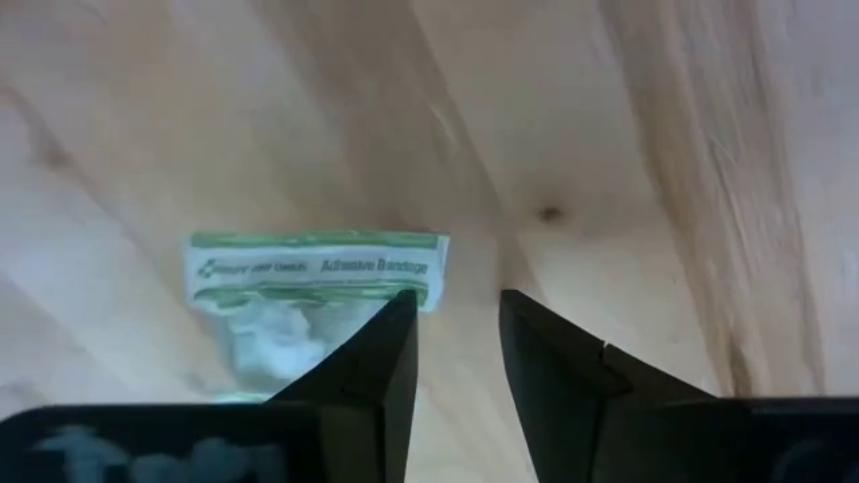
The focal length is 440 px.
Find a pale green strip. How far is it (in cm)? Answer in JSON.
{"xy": [314, 239], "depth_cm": 10.9}
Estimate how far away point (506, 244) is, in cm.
10.5
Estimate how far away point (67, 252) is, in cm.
11.7
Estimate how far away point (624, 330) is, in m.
0.114
